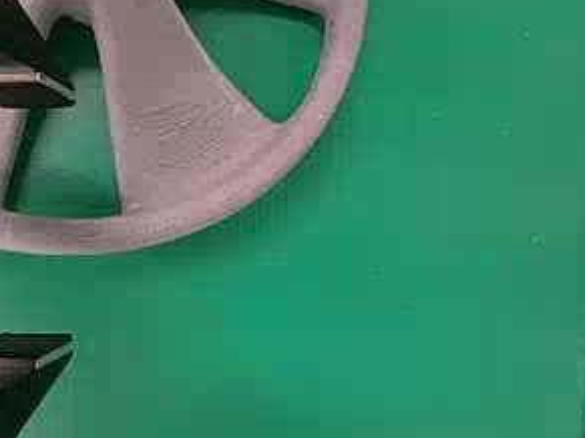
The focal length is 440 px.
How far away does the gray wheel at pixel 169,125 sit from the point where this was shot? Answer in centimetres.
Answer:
21.4 centimetres.
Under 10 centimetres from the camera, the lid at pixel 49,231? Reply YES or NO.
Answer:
I can't see the lid here.
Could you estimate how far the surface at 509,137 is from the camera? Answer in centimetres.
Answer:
34.5 centimetres.
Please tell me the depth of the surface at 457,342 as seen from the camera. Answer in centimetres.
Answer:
31.9 centimetres.
